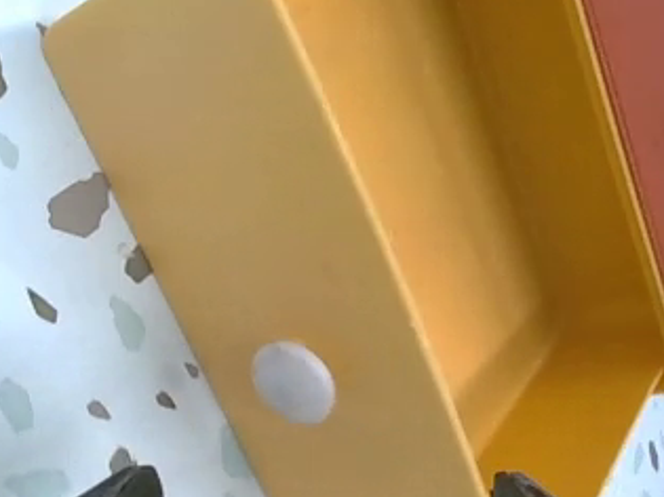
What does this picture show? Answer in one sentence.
It shows a close view of a yellow-orange drawer with a white knob, pulled out over a white speckled surface.
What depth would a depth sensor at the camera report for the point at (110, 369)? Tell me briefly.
The depth is 7.6 inches.
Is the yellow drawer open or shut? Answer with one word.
Open
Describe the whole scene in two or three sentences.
A yellow-orange drawer with a round white knob on its front fills much of the view, and its inside looks empty. A reddish panel is at the upper right, and the surface around it is white with grey, brown and pale green flecks. Dark tips, probably of the gripper, show at the bottom edge.
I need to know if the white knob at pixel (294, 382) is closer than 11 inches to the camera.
yes
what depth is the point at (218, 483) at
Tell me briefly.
Roughly 8.3 inches from the viewpoint.
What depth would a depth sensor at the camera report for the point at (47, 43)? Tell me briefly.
I'd estimate 7.7 inches.
